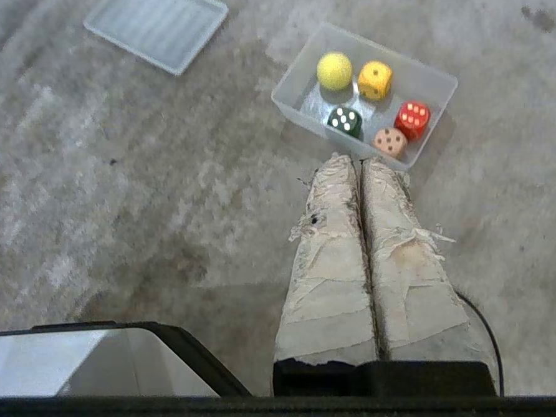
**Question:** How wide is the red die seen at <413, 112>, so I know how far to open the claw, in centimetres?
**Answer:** 5.0 centimetres

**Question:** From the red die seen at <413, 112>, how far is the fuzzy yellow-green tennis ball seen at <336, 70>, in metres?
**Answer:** 0.156 metres

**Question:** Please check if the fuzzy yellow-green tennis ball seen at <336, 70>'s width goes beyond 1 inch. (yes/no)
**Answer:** yes

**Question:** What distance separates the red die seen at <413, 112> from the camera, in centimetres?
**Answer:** 66.7 centimetres

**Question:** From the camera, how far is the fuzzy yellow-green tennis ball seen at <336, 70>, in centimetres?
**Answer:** 70.3 centimetres

